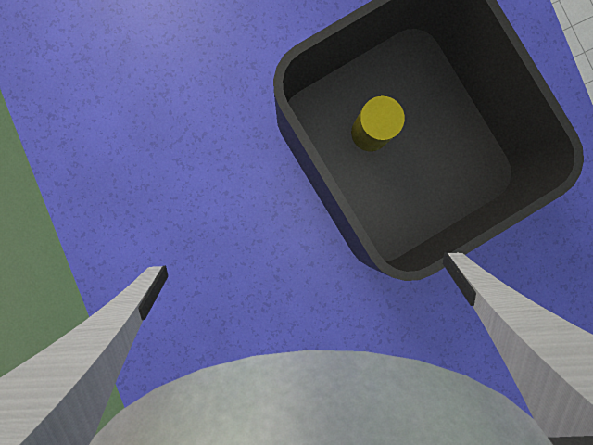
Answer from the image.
(1) Which way must you shift to be aligned with the bin located at (450, 139): left or right?
Solution: right
(2) To get the tool pointing straight at the cylinder located at (377, 123), which way do I go and by how much? Measure in inches.
Solution: right by 1.9, up by 1.2
(3) 10 inches forward along the gripper axis — would that still leave it short of the bin located at (450, 139)? Answer yes or no.
Solution: No.
